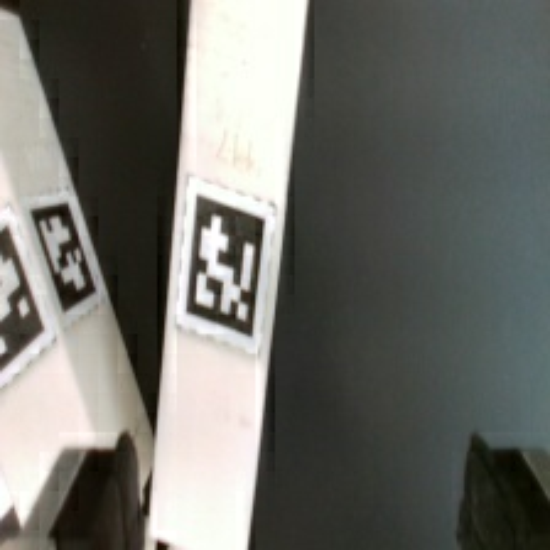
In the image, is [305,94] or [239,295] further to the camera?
[305,94]

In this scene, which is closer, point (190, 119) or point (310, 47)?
point (190, 119)

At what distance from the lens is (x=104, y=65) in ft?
0.456

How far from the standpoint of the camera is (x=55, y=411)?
0.402 ft

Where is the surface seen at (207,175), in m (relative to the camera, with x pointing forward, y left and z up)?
(0.113, 0.021, 0.016)

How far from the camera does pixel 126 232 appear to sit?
144 millimetres

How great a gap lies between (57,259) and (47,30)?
4.8 cm

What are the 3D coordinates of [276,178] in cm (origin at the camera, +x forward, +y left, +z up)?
(11.2, 0.1, 1.5)

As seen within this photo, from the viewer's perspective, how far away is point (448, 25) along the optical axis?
13.2 cm

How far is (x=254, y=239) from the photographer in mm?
114

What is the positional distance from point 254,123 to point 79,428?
0.252ft

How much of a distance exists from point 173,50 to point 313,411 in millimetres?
90

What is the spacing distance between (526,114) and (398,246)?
1.93 inches

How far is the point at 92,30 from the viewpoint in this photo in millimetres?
138

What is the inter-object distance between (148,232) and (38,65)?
51mm

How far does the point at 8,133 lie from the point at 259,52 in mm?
82

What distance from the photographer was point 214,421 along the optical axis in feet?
0.393

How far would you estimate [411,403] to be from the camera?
0.474 ft

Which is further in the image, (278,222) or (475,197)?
(475,197)

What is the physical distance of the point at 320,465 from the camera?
14.9 cm

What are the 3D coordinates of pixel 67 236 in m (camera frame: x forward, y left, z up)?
(0.135, 0.073, 0.007)
